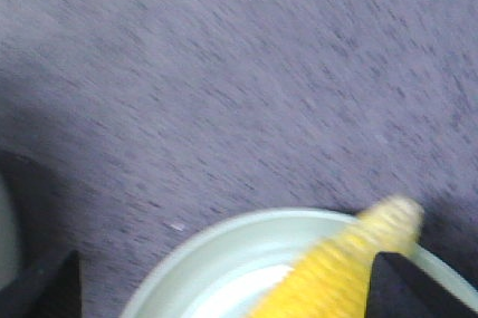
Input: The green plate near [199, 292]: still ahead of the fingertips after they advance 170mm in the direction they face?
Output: No.
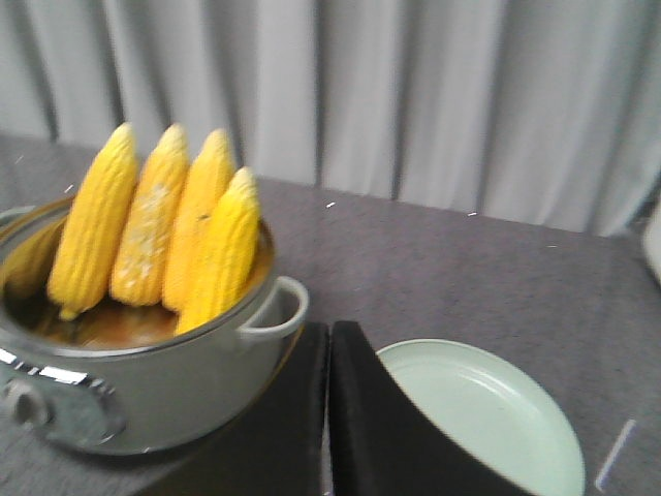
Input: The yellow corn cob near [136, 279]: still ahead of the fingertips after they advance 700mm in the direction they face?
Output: No.
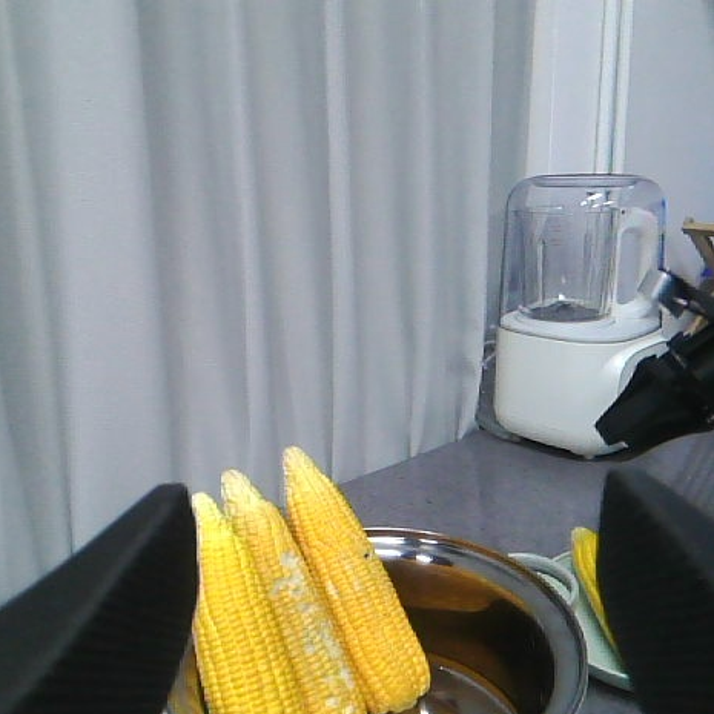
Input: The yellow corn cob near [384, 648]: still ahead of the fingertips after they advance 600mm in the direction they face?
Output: No.
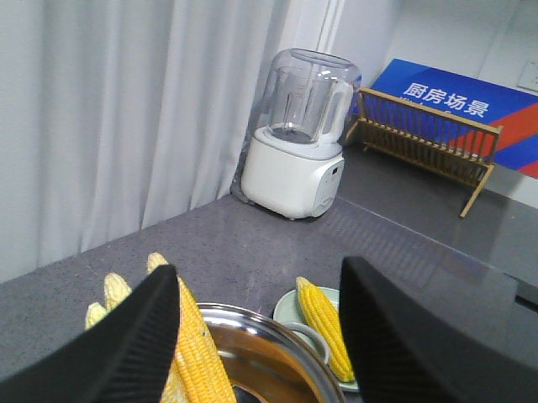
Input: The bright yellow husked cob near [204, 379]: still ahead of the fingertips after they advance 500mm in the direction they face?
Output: No.
